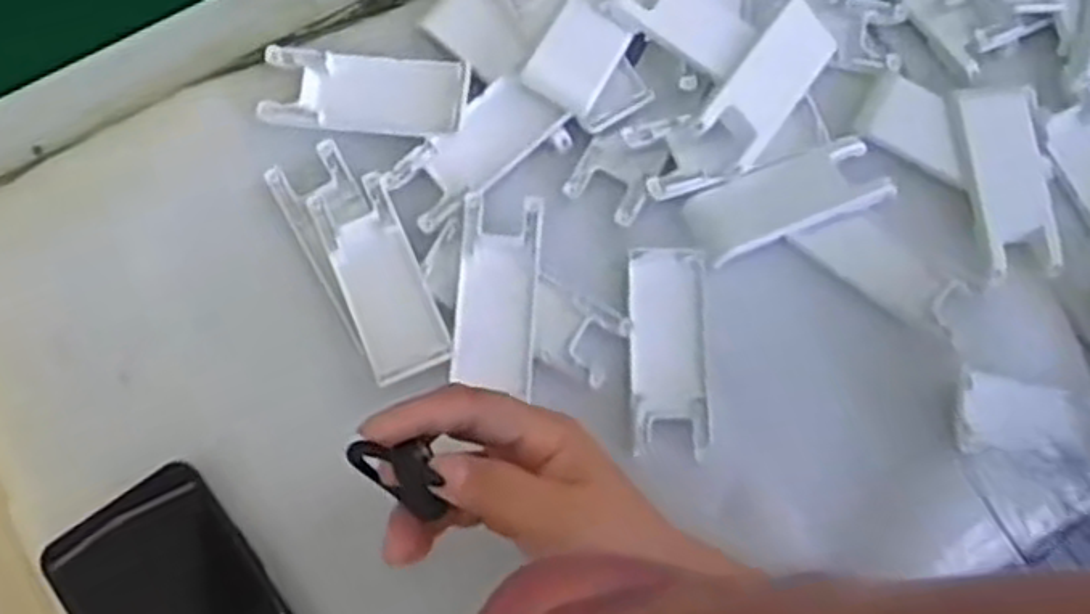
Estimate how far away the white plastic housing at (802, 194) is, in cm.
52.6
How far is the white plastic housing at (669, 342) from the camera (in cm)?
50.6
